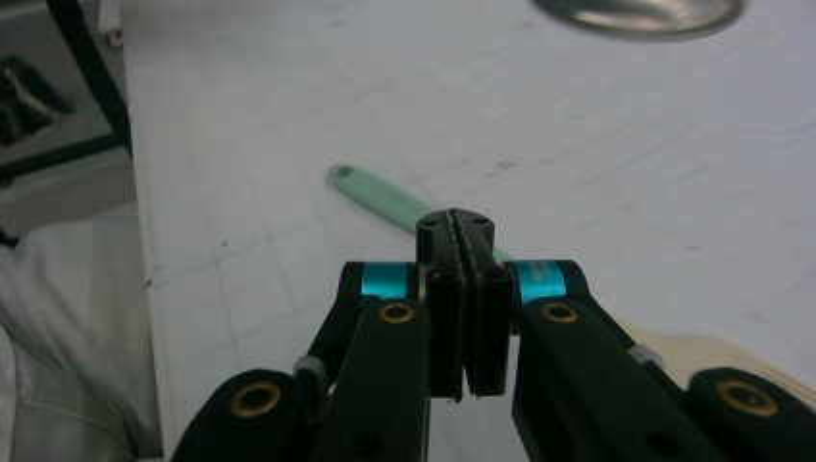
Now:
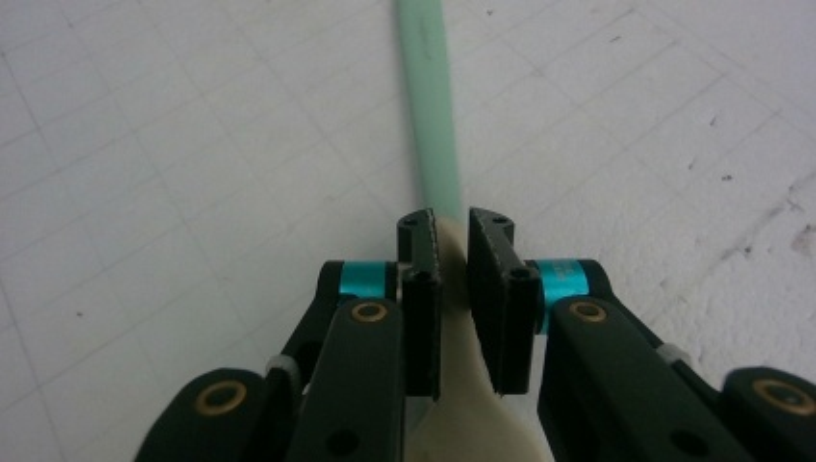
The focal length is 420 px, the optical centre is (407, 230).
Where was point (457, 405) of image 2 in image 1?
out of view
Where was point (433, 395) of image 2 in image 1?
on the gripper
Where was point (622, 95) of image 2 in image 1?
out of view
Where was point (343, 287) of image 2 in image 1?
on the gripper
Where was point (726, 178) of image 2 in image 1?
out of view
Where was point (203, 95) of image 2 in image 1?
hidden
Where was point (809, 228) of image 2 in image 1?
out of view
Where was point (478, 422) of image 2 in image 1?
out of view
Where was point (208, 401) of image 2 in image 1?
on the gripper
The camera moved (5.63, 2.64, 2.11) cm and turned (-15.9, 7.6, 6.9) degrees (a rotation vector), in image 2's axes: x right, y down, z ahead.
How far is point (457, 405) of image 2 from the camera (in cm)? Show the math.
Same point in image 1: out of view, so can't triangulate
Depth ≈ 8.5 cm
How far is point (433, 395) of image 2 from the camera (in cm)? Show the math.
Same point in image 1: it moves with the camera, so can't triangulate
Depth ≈ 7.5 cm
